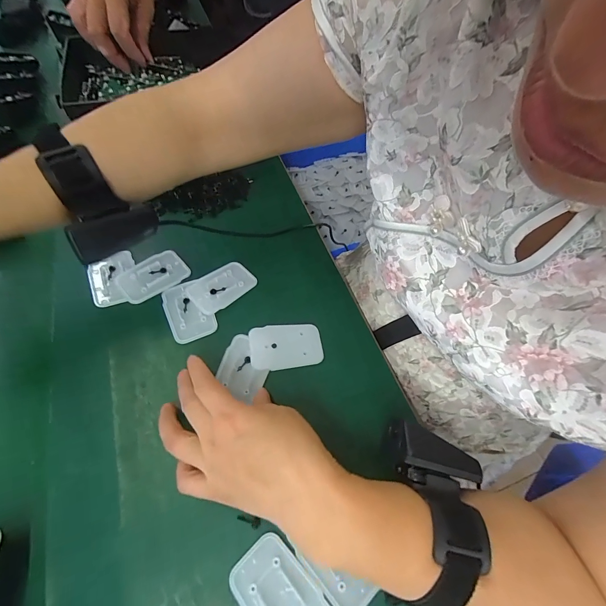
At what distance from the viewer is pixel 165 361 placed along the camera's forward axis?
30.0cm

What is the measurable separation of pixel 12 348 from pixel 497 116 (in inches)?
17.52

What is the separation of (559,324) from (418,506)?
0.435ft

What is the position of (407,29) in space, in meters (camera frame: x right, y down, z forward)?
(0.058, -0.151, 0.174)

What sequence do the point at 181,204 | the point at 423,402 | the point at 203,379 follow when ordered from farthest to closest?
the point at 181,204
the point at 423,402
the point at 203,379

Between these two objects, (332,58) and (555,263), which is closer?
(555,263)

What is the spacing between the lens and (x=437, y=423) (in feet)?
1.166

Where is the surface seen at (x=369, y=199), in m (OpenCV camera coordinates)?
(0.165, -0.255, 0.776)

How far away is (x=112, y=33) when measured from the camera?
409 mm

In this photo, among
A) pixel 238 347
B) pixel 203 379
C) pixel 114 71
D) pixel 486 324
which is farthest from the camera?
pixel 114 71

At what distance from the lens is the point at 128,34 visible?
0.409m

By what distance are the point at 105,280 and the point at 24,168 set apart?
0.425 ft

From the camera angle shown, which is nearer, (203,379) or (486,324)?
(486,324)

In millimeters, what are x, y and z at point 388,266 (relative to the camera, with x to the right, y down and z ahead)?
(72, -31, 263)

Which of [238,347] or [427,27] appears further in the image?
[238,347]

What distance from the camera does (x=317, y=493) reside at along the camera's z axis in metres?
0.179

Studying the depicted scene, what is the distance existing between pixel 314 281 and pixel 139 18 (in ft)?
1.404

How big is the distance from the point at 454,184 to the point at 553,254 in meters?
0.070

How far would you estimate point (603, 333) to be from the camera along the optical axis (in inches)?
6.23

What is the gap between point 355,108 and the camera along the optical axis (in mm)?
243

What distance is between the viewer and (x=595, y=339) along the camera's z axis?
16.2 centimetres

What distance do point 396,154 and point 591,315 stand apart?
0.493 feet

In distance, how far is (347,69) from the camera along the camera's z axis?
0.216 metres
